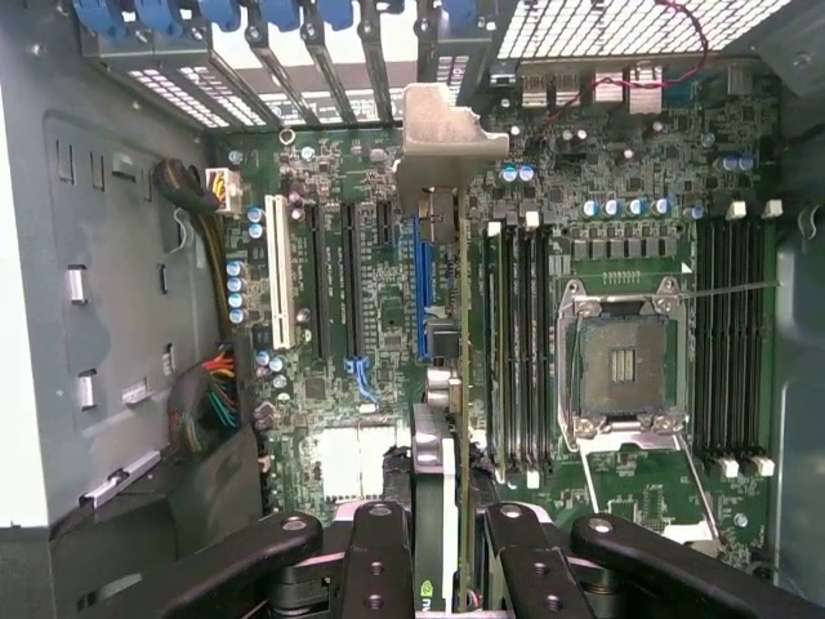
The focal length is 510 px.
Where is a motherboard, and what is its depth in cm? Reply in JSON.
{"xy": [623, 254], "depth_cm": 29.1}
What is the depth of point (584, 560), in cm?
9.6
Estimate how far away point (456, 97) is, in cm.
24.6
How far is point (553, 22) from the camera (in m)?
0.213
